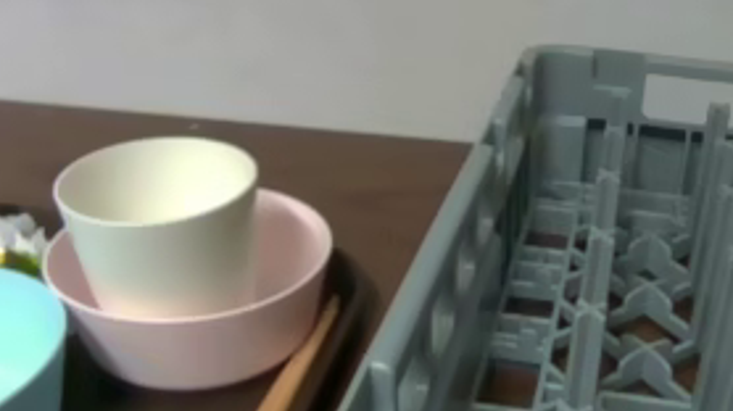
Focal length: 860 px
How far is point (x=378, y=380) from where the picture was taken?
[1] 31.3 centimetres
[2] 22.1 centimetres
[2] 22.1 centimetres
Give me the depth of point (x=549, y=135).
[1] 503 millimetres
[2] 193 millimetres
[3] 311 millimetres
[1] 503 millimetres
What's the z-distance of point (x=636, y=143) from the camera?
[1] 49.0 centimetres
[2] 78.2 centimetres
[1] 49.0 centimetres
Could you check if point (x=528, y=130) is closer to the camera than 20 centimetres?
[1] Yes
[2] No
[2] No
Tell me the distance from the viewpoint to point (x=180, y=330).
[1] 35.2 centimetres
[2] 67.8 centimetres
[1] 35.2 centimetres
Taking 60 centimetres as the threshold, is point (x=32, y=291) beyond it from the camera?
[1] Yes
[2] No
[2] No
